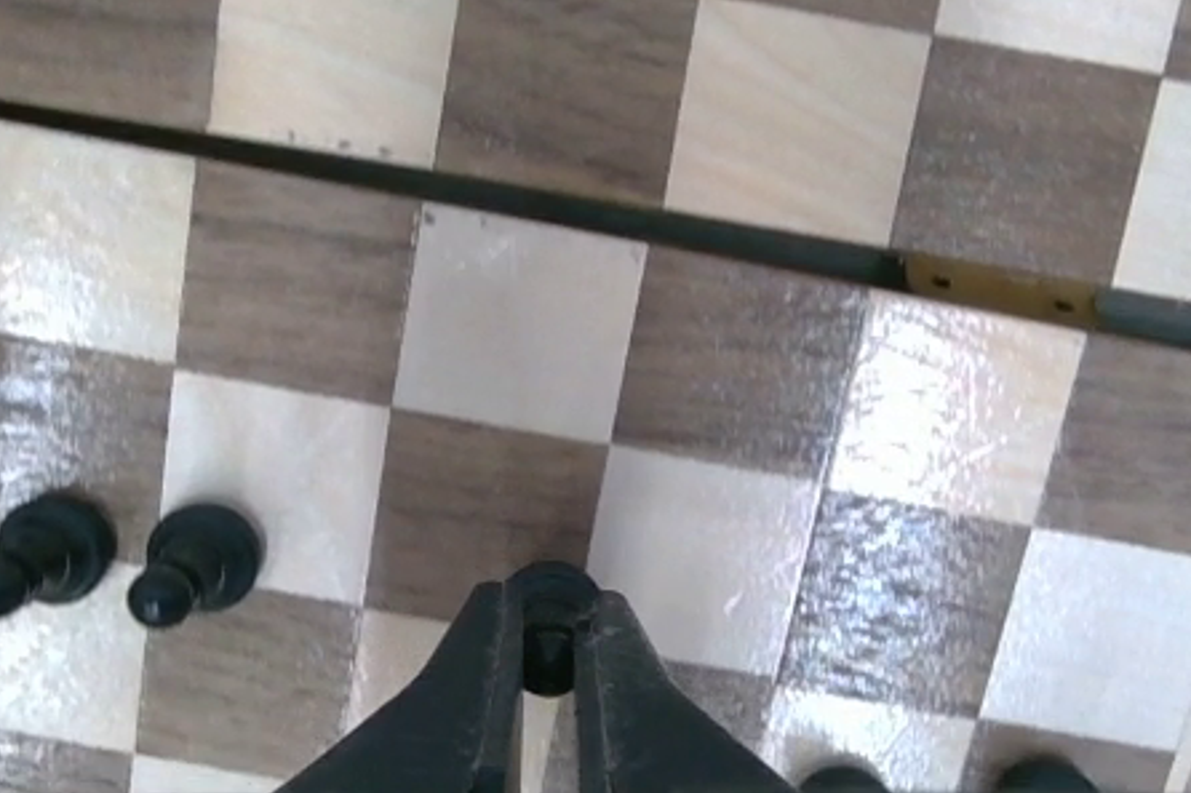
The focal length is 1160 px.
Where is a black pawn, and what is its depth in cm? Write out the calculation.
Pixel: (201, 575)
Edges: (147, 551), (247, 589)
Apparent span = √((247 − 147)² + (589 − 551)²) = 107 px
True span ≈ 1.4 cm
Depth = focal length × true span ÷ apparent span = 1160 × 1.4 ÷ 107 = 15.2 cm
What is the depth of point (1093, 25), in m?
0.148
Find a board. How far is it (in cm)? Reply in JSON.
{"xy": [1144, 60], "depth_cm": 14.8}
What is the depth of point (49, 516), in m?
0.159
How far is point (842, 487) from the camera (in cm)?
16.2
